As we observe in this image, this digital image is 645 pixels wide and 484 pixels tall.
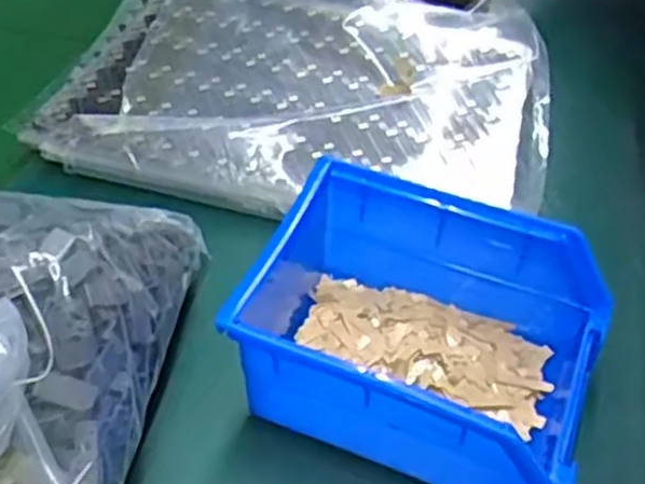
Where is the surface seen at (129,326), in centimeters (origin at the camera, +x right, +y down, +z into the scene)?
(-7.6, 3.3, 32.6)

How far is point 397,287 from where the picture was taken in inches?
15.87

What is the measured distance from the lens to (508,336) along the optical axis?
38.6 cm

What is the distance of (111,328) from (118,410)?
0.106 feet

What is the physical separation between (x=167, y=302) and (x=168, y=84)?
18.6cm

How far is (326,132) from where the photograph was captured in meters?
0.472

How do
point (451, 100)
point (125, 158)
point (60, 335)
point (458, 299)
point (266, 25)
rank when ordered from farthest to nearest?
point (266, 25) → point (451, 100) → point (125, 158) → point (458, 299) → point (60, 335)

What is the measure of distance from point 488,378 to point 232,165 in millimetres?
176

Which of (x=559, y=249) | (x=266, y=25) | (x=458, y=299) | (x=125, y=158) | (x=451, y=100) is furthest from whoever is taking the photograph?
(x=266, y=25)

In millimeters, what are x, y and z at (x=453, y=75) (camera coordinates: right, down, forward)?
(80, -102, 507)

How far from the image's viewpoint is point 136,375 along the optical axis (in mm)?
322

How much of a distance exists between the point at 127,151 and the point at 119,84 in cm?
6.6

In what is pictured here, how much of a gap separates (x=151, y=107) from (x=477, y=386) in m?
0.248

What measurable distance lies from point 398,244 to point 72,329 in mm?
156

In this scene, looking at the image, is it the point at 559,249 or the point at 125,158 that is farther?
the point at 125,158

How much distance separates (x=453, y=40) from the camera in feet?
1.737

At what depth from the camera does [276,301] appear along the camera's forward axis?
0.390 metres

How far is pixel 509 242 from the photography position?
361mm

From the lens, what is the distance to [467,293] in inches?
15.32

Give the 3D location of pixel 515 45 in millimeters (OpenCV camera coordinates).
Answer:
(121, -123, 521)

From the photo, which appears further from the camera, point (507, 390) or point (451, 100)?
point (451, 100)

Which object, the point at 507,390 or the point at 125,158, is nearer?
the point at 507,390

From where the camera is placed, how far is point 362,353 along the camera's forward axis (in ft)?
1.243
